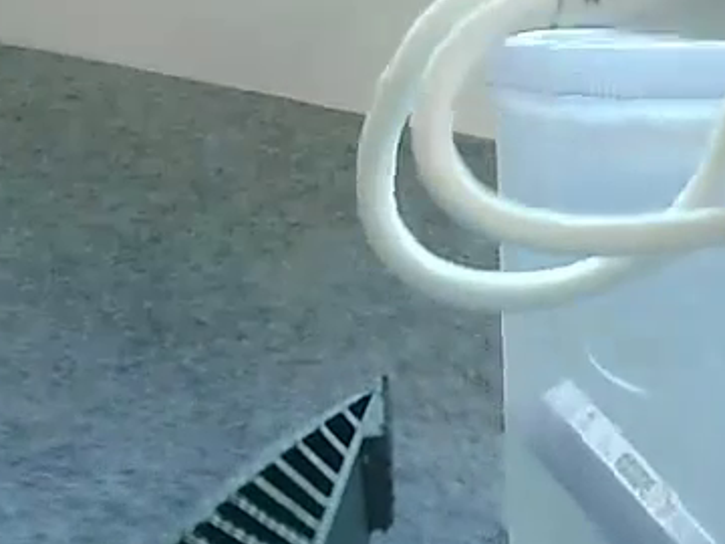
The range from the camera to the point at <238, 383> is 37.9 centimeters.
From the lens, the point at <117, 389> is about 37.0 centimeters away.
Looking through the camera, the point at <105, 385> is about 37.0 centimeters away.
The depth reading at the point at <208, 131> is 52.2 centimeters.
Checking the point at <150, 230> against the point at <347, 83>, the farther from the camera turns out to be the point at <347, 83>.
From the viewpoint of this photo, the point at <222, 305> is 41.3 centimeters away.
